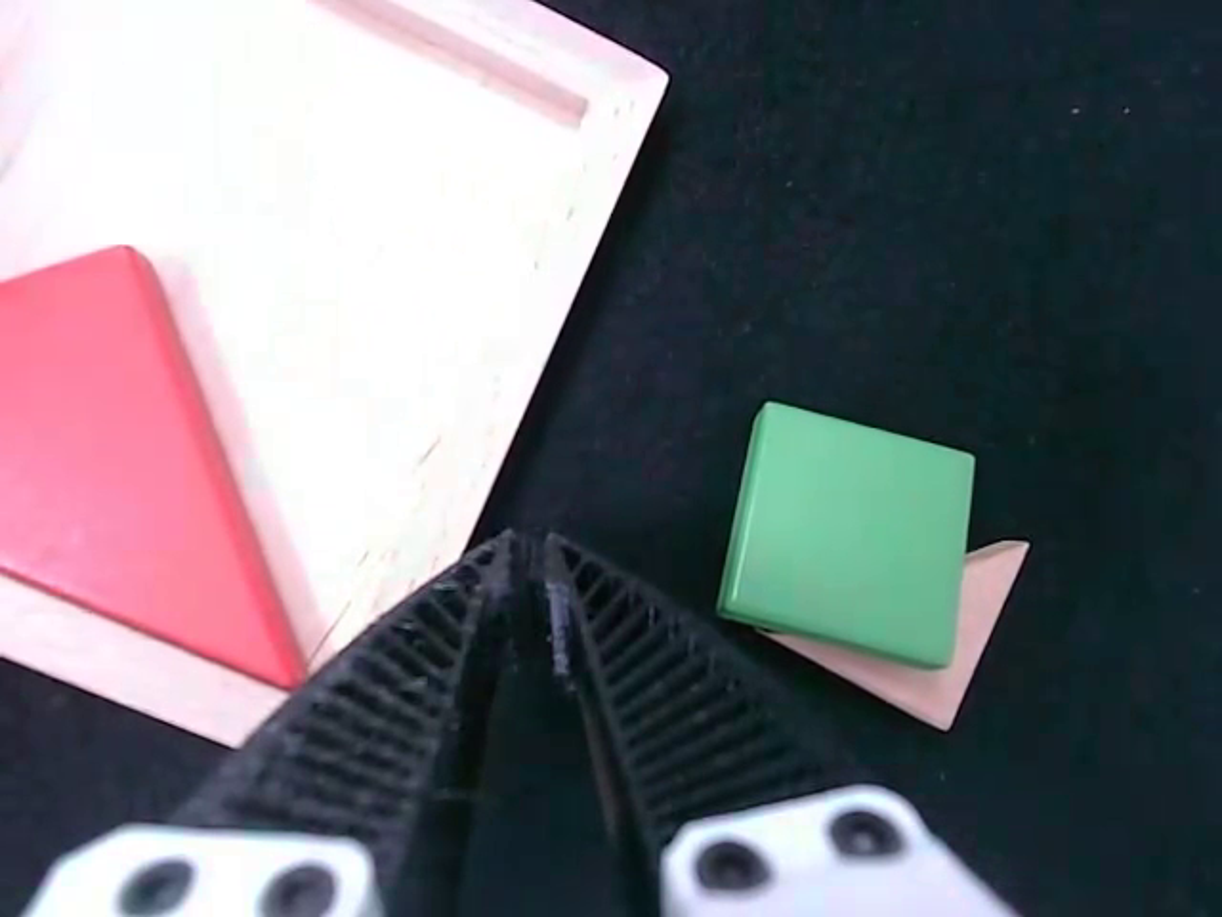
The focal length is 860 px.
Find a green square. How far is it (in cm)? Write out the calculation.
Location: (848, 535)
Edges: (736, 507), (964, 564)
Size in pixels = sqrt((964 - 736)**2 + (564 - 507)**2) = 235 px
Physical size ~ 3.6 cm
Distance = focal length * physical size / size in pixels = 860 * 3.6 / 235 = 13.2 cm
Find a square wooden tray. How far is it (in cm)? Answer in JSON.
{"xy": [413, 249], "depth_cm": 13.9}
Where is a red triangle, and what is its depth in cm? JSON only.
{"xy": [107, 459], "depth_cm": 12.7}
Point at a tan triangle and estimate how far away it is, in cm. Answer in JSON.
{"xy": [980, 619], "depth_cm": 14.2}
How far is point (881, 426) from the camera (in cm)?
15.0
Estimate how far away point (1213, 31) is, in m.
0.168
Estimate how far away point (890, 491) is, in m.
0.136
